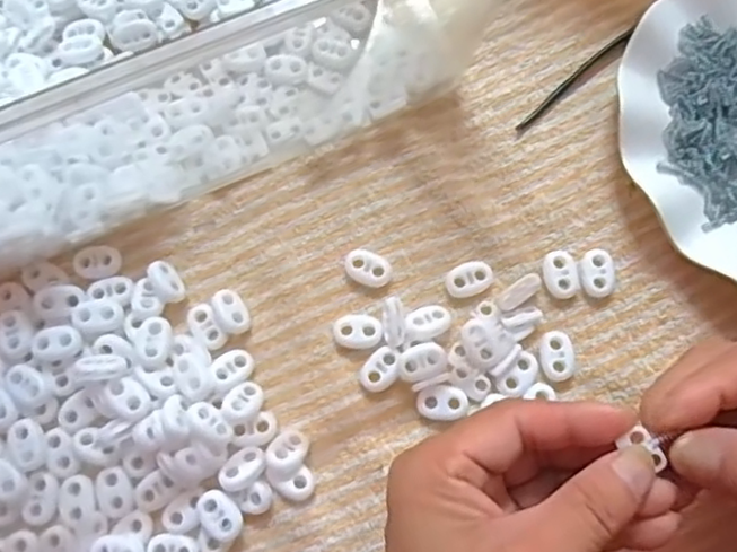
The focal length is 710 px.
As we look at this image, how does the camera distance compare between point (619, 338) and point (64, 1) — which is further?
point (64, 1)

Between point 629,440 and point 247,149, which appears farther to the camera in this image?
point 247,149

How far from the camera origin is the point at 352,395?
0.324 m

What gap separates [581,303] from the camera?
33.2 centimetres

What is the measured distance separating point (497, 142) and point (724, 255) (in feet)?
0.383

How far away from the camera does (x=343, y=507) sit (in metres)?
0.314

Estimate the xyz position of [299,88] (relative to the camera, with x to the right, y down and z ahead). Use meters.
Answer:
(-0.035, -0.095, 0.364)

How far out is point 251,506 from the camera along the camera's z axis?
0.305m

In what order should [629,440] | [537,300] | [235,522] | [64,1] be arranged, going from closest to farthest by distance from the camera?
[629,440] → [235,522] → [537,300] → [64,1]

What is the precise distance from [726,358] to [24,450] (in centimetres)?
28.7

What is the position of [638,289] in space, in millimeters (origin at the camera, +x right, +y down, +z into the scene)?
(126, 6, 333)

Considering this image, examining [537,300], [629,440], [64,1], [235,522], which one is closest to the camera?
[629,440]

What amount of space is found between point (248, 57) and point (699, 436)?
269mm

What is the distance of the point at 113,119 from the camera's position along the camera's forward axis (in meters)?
0.349

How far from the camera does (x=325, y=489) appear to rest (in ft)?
1.034

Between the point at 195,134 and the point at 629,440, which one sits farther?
the point at 195,134

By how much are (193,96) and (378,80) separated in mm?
95

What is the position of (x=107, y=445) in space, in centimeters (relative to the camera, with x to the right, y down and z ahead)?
(-11.5, 7.4, 31.4)

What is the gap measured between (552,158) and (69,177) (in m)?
0.232

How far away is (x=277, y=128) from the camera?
357mm

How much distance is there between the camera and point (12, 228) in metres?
0.315

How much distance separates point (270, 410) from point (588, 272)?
0.159 metres

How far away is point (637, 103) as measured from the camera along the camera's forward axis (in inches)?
13.23
